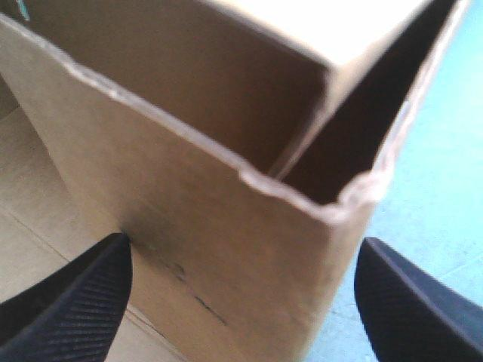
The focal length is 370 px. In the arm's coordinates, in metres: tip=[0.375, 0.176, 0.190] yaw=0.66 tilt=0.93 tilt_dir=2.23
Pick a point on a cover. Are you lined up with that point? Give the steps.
Cover: at (219, 219)
Going straight down, the gripper lands at: (240, 324)
Error right in the image ≈ -0.006 m
Error up in the image ≈ -0.006 m (measured in the arm's xy plane; from this camera angle, the point appears above the landing spot)
Image right, in the arm's axes = (cos(yaw), sin(yaw)) = (cos(0.66), sin(0.66)) = (0.790, 0.613)
Image up, in the arm's axes = (-sin(yaw), cos(yaw)) = (-0.613, 0.790)
Move = error right × image right + error up × image up = -0.006 × (0.790, 0.613) + (-0.006) × (-0.613, 0.790) = (-0.001, -0.008) m
Target = tip + move = (0.375, 0.176) + (-0.001, -0.008) = (0.374, 0.168) m
Distance to move = √((-0.001)² + (-0.008)²) = 0.008 m
Lined up (within 0.02 m)? 0.008 < 0.02, so yes
